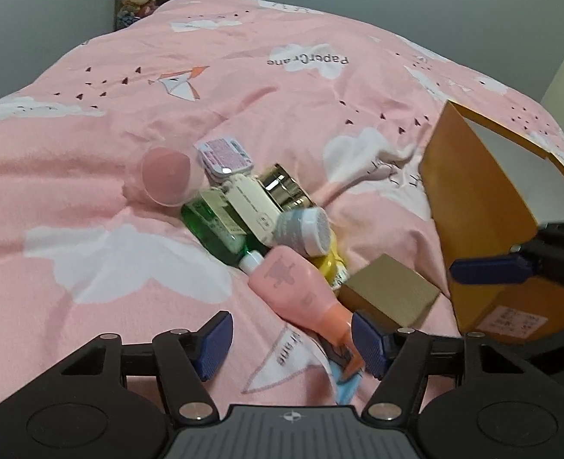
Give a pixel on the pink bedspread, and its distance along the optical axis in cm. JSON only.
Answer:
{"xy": [118, 160], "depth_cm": 28.6}

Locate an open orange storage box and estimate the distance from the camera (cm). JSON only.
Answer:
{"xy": [475, 194], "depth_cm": 26.8}

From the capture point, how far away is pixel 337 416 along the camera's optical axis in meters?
0.058

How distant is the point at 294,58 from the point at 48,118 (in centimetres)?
49.7

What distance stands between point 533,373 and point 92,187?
0.309 m

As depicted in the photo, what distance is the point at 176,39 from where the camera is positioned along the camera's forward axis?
22.33 inches

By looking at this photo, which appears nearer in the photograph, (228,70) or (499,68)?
(228,70)

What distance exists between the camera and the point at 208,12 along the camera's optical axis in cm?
80.0

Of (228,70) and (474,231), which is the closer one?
(474,231)

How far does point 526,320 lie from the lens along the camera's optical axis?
0.674 feet

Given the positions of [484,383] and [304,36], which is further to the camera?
[304,36]

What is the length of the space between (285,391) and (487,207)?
226 mm

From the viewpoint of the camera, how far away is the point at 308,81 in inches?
21.76

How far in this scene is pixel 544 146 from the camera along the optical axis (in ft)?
2.520

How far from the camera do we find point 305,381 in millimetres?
164

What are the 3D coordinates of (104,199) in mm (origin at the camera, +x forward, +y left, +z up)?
(253, 156, 28)

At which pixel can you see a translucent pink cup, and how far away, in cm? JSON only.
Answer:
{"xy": [164, 174], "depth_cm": 26.5}

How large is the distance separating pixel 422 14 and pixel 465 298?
7.233ft

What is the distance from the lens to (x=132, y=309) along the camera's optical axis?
147 millimetres

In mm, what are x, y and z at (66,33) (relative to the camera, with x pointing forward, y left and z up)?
(1172, 1139, 1044)

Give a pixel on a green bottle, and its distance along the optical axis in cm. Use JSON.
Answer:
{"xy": [213, 229], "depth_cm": 27.4}

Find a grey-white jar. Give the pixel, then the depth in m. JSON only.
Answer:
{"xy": [308, 229], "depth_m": 0.247}

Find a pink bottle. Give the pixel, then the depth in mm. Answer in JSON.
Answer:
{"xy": [291, 284], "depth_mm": 218}
